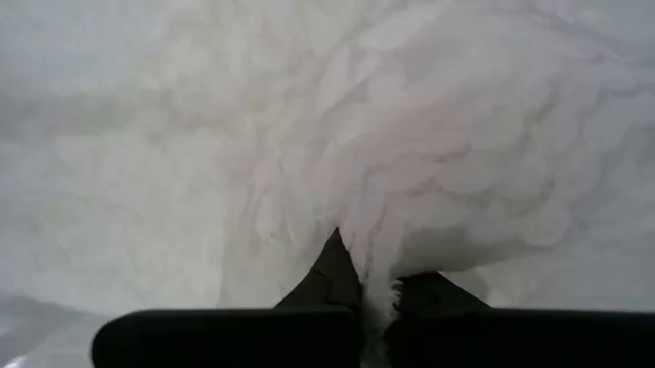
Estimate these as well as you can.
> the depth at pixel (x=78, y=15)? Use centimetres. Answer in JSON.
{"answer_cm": 19.0}
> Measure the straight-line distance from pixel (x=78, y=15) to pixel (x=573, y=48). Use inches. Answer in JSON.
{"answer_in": 10.4}
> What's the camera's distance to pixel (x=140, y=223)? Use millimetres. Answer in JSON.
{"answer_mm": 217}
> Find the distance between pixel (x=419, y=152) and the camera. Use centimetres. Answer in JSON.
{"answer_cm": 16.8}
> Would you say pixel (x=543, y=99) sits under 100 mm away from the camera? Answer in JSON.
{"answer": false}
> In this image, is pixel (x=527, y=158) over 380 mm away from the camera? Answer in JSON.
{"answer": false}
